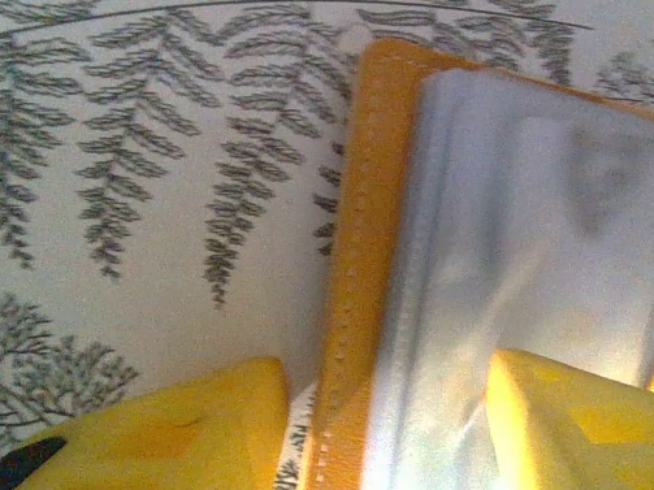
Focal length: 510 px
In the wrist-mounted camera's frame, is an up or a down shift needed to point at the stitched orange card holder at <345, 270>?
up
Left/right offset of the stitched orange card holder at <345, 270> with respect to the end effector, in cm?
0.7 cm to the left
